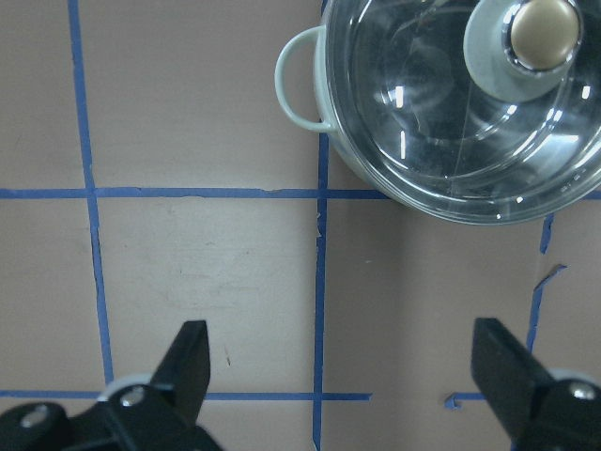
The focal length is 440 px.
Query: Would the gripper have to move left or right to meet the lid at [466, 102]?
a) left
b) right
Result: b
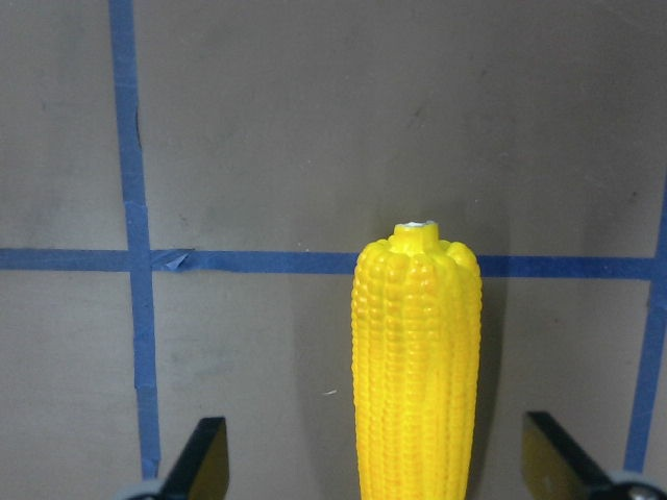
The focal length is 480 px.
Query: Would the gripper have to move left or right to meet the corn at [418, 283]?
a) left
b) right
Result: b
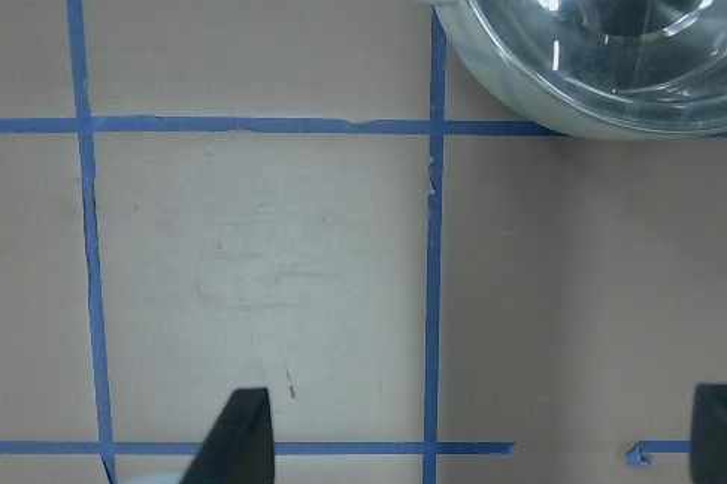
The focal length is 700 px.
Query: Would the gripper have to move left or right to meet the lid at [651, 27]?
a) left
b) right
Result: b
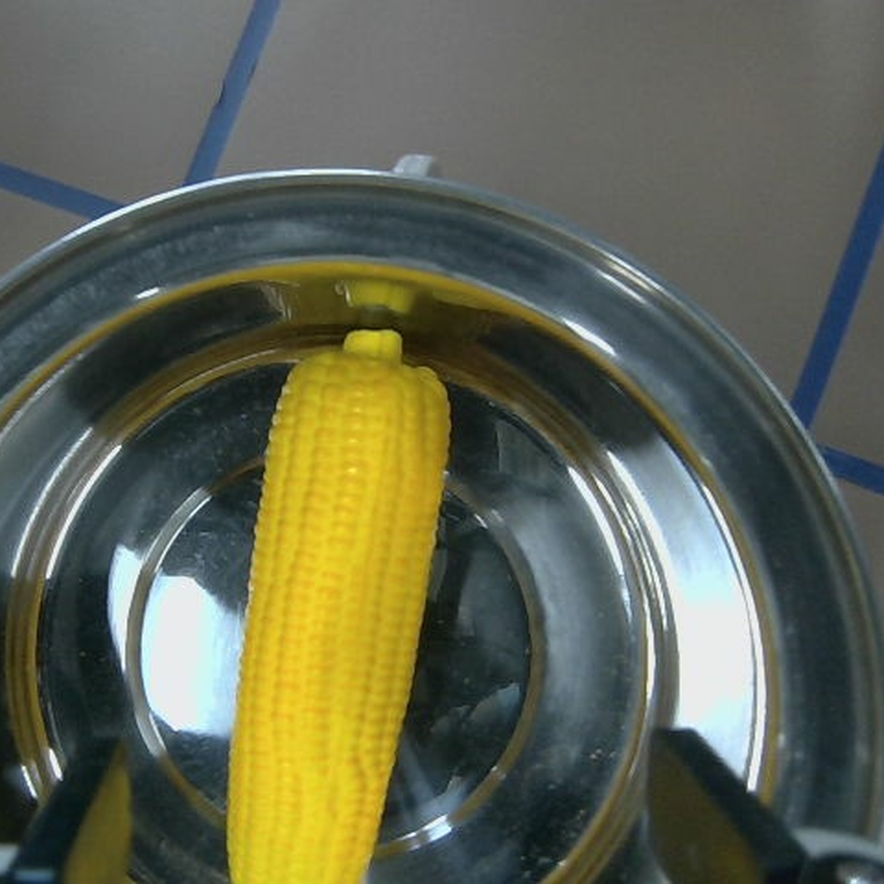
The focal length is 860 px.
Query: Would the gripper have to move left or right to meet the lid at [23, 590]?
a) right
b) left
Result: b
